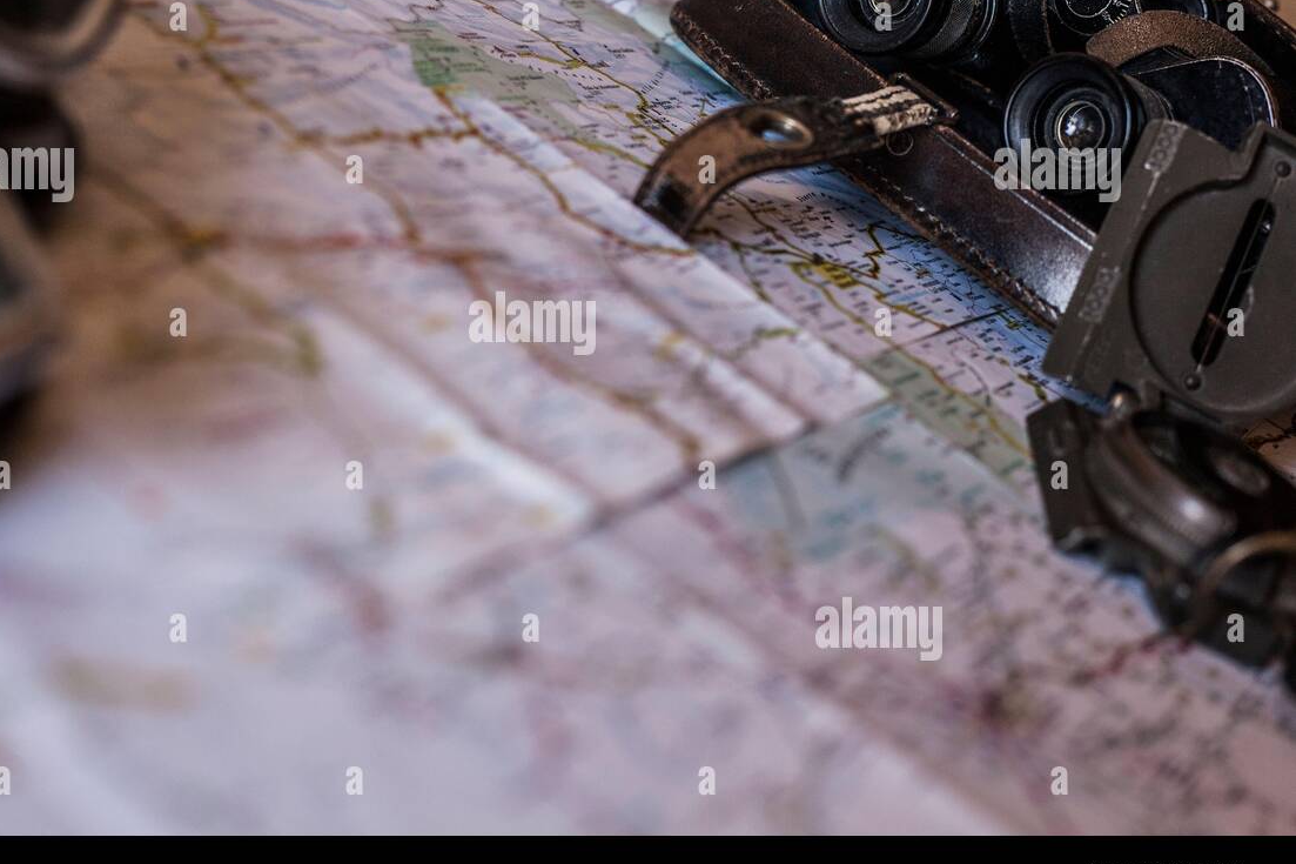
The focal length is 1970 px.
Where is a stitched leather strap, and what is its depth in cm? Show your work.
Position in the image: (771, 144)
Endpoints: (633, 196), (935, 105)
Apparent span = sqrt((935 - 633)**2 + (196 - 105)**2) = 315 px
Physical span ~ 7.6 cm
Distance = focal length * physical span / apparent span = 1970 * 7.6 / 315 = 47.5 cm
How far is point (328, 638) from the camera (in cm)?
34.8
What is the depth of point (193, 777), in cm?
32.9
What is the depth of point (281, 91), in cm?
45.4
